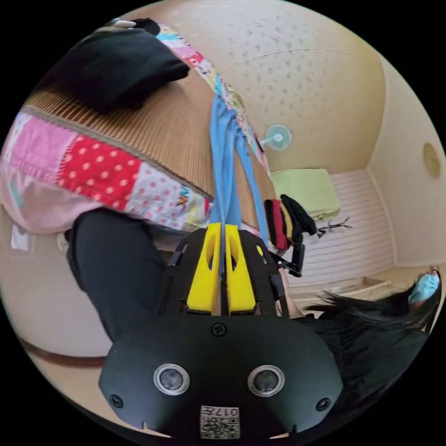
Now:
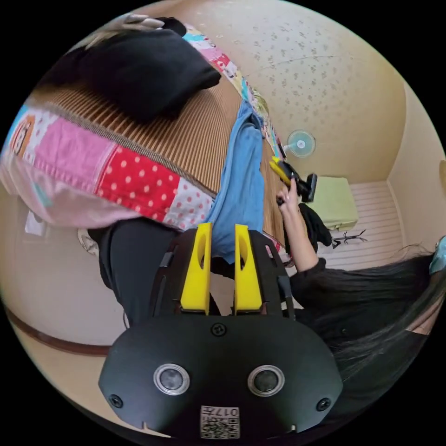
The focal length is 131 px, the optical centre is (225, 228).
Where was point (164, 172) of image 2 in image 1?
[123, 156]
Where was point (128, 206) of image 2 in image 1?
[87, 195]
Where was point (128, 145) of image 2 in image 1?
[88, 134]
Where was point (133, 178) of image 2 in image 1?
[92, 164]
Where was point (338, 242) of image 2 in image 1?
[323, 232]
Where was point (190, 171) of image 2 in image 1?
[153, 156]
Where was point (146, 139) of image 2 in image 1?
[107, 127]
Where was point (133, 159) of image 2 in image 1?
[92, 145]
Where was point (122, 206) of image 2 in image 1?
[82, 196]
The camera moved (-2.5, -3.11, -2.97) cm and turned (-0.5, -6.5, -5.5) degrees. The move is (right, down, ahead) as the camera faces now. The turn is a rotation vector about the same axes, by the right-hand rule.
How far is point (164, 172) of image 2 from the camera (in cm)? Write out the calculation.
Match in image 1: (123, 156)
Lens distortion: too large to triangulate
Depth by eye ~ 19.3 cm
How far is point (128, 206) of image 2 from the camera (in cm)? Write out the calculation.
Match in image 1: (87, 195)
Lens distortion: too large to triangulate
Depth by eye ~ 16.8 cm
